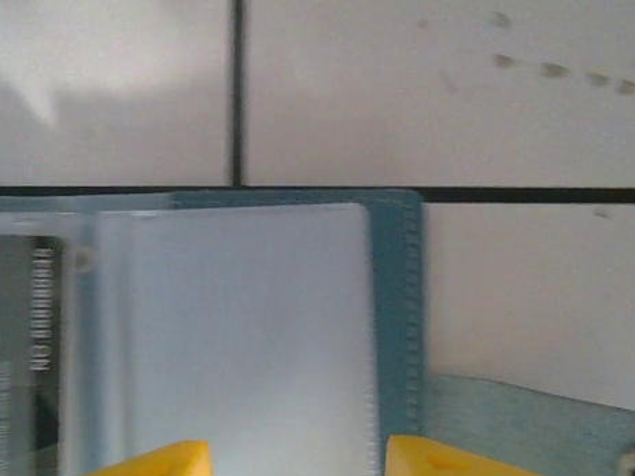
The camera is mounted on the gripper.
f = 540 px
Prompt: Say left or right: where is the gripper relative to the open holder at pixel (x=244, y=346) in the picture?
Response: Right.

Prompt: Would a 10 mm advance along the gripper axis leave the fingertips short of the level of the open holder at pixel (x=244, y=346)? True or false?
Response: True.

